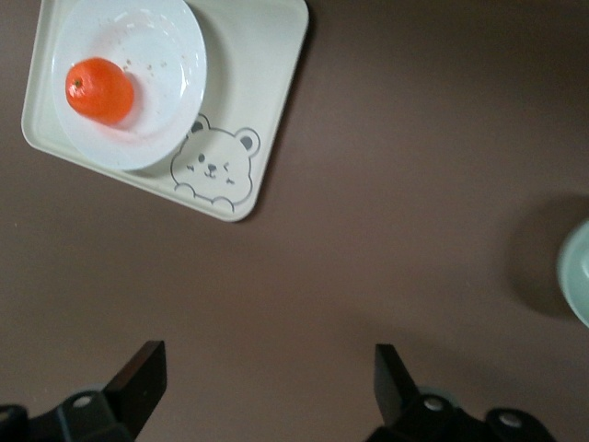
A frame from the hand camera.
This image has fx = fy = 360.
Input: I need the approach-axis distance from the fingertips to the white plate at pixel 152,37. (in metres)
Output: 0.316 metres forward.
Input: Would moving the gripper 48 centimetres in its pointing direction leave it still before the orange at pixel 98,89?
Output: no
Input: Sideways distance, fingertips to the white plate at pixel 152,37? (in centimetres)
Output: That's 16.9 centimetres to the left.
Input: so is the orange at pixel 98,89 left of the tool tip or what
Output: yes
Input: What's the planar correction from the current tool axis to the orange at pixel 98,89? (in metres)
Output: It's 0.218 metres to the left and 0.185 metres up in the gripper's frame.
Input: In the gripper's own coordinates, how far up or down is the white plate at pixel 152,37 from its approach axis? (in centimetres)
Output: Move the gripper 25.9 centimetres up.
